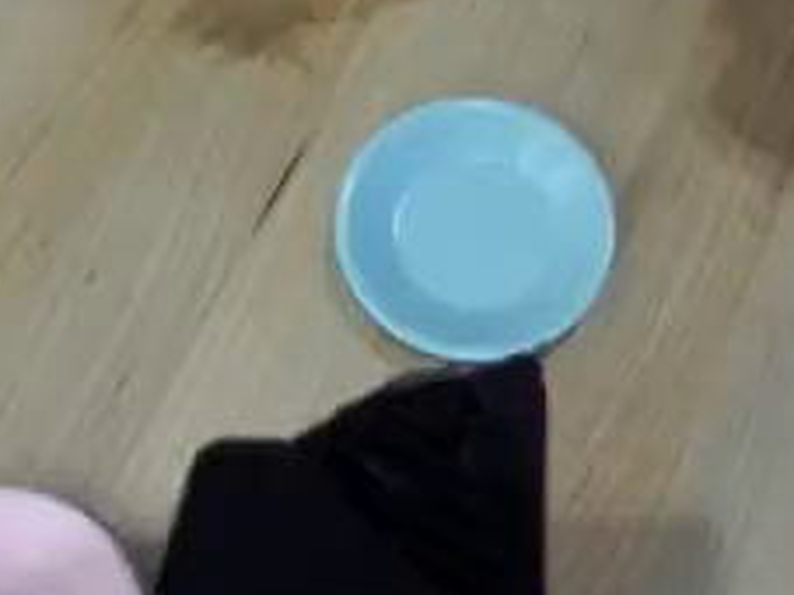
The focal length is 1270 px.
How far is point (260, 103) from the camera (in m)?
0.376
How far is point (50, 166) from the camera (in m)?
0.364
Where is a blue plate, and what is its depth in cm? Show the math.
Position in the image: (477, 201)
Edges: (337, 231), (613, 231)
Apparent size = 613 − 337 = 276 px
True size ≈ 7.8 cm
Distance = focal length × true size / apparent size = 1270 × 7.8 / 276 = 35.9 cm
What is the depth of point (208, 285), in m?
0.358
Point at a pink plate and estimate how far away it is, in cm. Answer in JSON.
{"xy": [19, 565], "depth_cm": 32.2}
